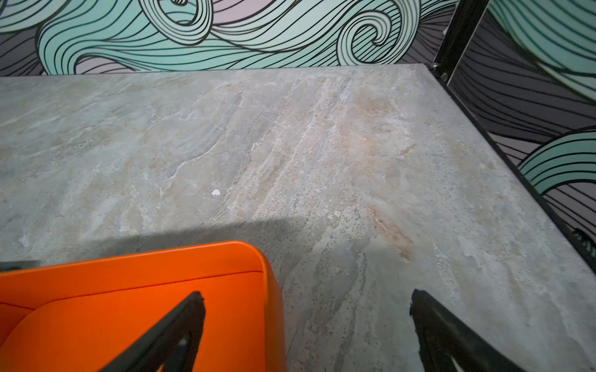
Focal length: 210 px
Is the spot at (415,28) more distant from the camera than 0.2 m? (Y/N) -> Y
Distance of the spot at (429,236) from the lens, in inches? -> I'd say 7.2 in.
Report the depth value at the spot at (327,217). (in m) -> The spot at (327,217) sits about 0.194 m away.
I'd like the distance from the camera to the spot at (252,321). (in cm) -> That's 14.2 cm.
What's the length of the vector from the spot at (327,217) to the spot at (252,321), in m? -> That's roughly 0.096 m.
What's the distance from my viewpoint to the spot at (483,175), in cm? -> The spot at (483,175) sits about 22.3 cm away.
